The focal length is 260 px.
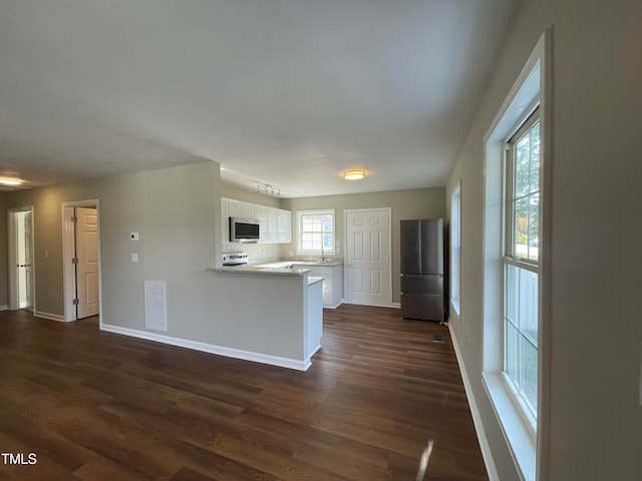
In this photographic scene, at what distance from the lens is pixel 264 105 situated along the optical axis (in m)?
1.87

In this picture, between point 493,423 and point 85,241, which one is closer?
point 493,423

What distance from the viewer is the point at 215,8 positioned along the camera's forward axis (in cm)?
109

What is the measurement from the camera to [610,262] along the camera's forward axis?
59 cm

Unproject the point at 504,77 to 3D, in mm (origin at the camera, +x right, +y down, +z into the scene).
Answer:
(960, -855, 1338)

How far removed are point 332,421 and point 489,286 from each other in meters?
1.54

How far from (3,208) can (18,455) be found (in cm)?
574

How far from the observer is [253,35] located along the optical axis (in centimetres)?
123

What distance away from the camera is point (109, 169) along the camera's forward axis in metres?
3.51

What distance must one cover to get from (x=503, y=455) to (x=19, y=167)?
572 centimetres

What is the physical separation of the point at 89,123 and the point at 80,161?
4.72 feet

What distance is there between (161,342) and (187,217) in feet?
5.81

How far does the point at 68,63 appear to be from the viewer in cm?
142

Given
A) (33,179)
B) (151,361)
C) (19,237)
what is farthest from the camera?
(19,237)

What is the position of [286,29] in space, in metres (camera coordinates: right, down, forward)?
(-0.16, -0.99, 1.20)

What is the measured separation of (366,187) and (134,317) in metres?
4.40

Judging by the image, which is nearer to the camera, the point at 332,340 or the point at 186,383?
the point at 186,383

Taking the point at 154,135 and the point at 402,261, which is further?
the point at 402,261

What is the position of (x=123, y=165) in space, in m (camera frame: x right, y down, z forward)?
(-2.57, -0.97, 3.32)

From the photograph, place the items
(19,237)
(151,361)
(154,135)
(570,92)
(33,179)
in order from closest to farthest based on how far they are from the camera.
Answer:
(570,92) → (154,135) → (151,361) → (33,179) → (19,237)

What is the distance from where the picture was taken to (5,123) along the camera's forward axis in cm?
212

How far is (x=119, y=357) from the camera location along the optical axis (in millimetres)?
3084

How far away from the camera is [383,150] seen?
9.36ft
